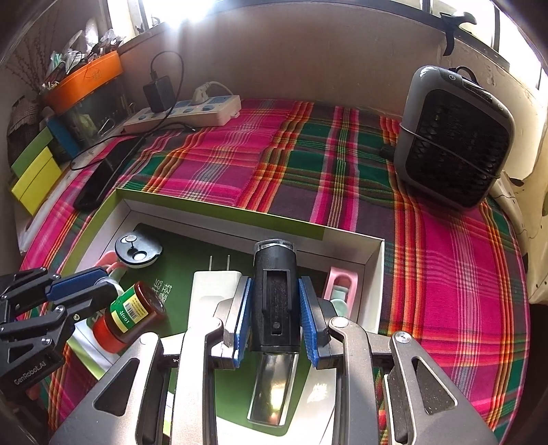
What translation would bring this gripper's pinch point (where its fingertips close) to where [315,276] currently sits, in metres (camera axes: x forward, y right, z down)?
(0.013, 0.029, -0.004)

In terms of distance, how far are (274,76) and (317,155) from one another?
210mm

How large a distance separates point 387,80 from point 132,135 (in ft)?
1.591

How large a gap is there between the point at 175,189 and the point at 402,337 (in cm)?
23.0

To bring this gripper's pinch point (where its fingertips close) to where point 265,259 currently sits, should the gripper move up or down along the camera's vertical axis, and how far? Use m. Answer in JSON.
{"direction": "up", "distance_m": 0.020}

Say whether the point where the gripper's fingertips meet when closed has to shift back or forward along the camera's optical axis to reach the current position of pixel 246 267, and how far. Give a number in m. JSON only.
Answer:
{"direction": "forward", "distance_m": 0.021}

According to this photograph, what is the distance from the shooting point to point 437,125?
123 mm

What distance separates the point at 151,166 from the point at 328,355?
284 millimetres

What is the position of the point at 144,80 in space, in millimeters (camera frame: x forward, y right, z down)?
(352, -317, -369)

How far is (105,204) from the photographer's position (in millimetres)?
161

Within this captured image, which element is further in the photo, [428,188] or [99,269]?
[428,188]

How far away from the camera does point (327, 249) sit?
0.452ft

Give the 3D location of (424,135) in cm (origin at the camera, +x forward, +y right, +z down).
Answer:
(13.8, 13.5, -8.4)

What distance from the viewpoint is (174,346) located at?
67 millimetres

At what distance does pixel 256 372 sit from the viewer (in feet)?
0.355

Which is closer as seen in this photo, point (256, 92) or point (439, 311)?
point (439, 311)

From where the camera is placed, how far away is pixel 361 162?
217mm

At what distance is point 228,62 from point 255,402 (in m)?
0.467

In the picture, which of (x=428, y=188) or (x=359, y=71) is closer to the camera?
(x=428, y=188)

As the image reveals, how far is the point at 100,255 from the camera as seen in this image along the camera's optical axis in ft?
0.535

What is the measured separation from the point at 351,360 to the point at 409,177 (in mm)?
188

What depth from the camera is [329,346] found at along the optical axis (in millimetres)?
70

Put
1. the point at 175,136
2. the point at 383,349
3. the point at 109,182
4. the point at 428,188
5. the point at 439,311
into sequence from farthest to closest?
the point at 175,136 > the point at 109,182 > the point at 428,188 > the point at 439,311 > the point at 383,349

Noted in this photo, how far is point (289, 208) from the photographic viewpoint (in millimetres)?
182

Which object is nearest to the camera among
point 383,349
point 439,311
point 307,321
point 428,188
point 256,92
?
point 383,349

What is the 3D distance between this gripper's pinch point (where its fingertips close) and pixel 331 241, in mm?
47

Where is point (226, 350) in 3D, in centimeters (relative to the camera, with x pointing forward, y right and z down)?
(6.8, -1.7, 4.5)
